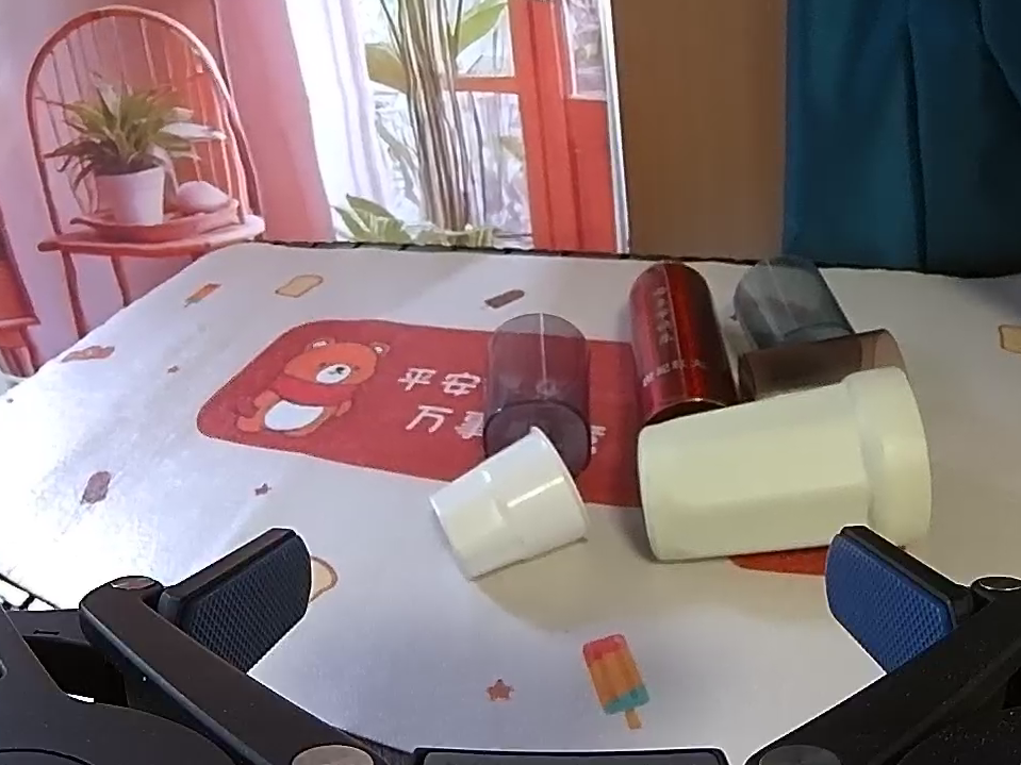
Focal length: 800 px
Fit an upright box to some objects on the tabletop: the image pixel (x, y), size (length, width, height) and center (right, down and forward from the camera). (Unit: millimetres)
white cup: [523, 502], [70, 34, 60], [0, 73, 402] mm

